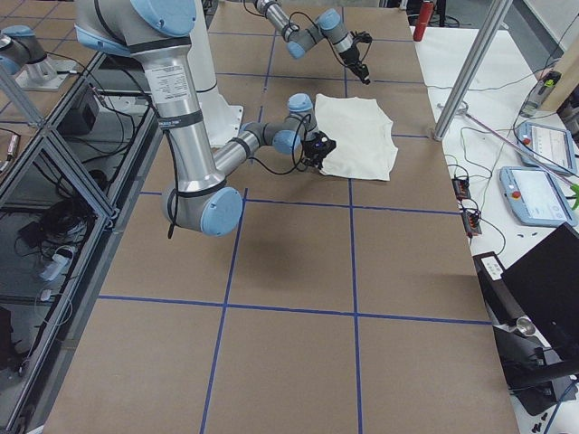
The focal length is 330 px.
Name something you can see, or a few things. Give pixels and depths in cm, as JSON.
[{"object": "cream long-sleeve cat shirt", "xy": [362, 134], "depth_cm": 146.2}, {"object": "red cylinder bottle", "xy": [425, 14], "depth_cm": 198.5}, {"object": "aluminium frame equipment rack", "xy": [71, 182], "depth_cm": 181.8}, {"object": "aluminium frame post", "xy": [495, 16], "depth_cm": 101.7}]
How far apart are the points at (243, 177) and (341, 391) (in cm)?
81.4
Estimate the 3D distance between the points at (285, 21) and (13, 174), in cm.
132.4
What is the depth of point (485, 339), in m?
0.97
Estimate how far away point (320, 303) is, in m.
1.03
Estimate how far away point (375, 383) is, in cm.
90.3
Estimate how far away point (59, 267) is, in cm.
186.7
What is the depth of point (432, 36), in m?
2.17
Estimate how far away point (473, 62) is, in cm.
114.0
